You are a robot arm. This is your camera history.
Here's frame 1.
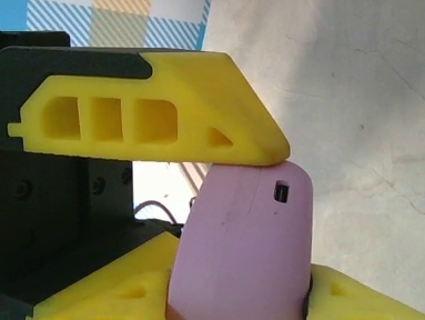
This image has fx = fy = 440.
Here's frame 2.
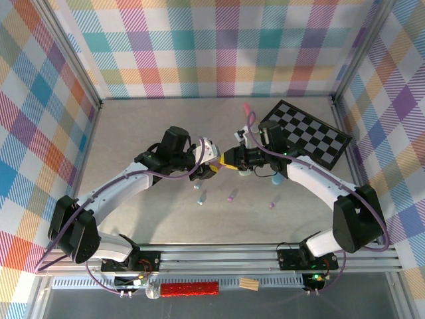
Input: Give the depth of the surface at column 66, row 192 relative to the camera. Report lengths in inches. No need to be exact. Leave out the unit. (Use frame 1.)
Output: 6
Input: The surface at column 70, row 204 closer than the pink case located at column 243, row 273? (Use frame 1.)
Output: no
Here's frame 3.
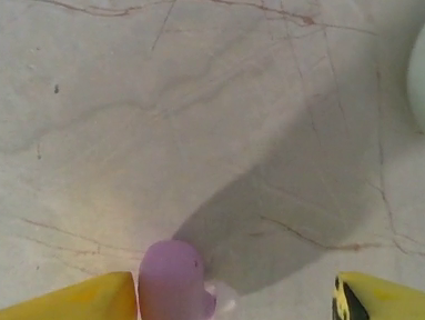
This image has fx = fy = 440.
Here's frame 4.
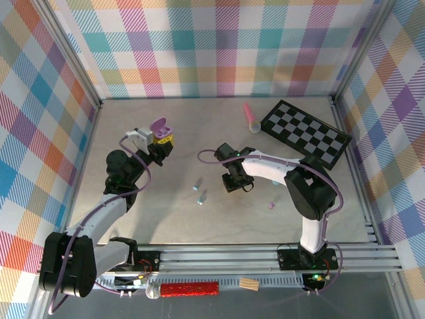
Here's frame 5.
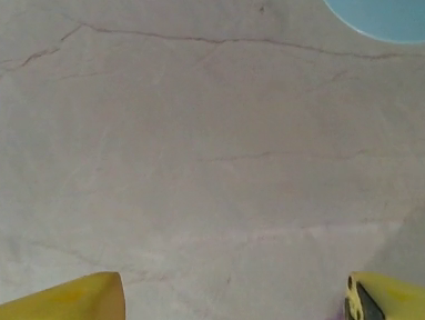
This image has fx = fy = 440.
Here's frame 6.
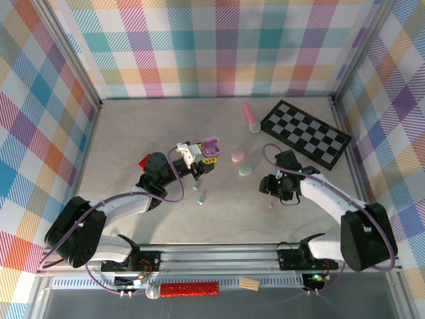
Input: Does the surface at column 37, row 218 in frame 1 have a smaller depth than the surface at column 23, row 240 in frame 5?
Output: yes
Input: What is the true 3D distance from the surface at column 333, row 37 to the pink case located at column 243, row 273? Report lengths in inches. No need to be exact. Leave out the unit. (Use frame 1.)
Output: 13
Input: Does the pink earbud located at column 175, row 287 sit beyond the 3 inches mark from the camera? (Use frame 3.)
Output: yes
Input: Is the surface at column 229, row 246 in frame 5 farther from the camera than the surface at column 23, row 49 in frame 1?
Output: yes
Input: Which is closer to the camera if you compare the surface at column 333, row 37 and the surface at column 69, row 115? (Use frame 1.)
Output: surface at column 69, row 115
